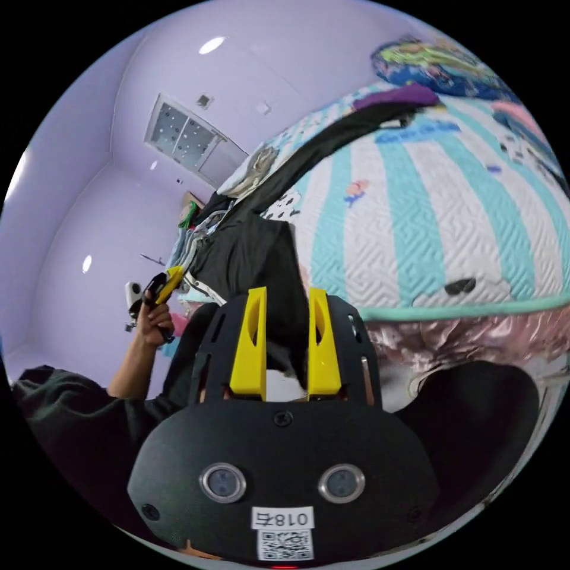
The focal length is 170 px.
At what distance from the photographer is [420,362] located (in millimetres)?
400

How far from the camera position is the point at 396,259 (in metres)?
0.188

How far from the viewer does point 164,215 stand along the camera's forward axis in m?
2.355

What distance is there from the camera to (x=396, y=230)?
189 mm

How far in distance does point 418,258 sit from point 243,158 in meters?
2.247

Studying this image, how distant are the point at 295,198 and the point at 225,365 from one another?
0.471m

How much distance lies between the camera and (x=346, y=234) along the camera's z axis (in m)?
0.248

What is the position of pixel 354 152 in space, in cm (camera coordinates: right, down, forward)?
(18.1, -37.1, 34.1)

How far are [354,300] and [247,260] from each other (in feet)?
0.951

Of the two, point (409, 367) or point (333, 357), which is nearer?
point (333, 357)

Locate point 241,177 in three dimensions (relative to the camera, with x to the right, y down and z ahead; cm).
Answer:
(-24.4, -59.6, 75.4)

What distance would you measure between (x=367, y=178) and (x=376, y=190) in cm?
5.9

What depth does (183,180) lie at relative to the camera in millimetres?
2055

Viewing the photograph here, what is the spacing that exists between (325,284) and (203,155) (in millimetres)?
2486

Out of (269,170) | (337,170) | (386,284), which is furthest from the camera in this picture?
(269,170)

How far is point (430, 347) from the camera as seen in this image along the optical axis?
247 millimetres

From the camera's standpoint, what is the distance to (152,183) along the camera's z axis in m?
2.104

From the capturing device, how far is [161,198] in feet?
7.468

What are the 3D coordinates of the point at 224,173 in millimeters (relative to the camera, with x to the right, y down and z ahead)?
(-865, -1617, 1892)

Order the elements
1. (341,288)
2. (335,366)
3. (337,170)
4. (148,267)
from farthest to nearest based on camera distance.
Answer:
(148,267)
(337,170)
(341,288)
(335,366)

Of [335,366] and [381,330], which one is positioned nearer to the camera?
[335,366]

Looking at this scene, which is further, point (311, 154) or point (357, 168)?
point (311, 154)

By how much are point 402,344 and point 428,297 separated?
0.474 feet
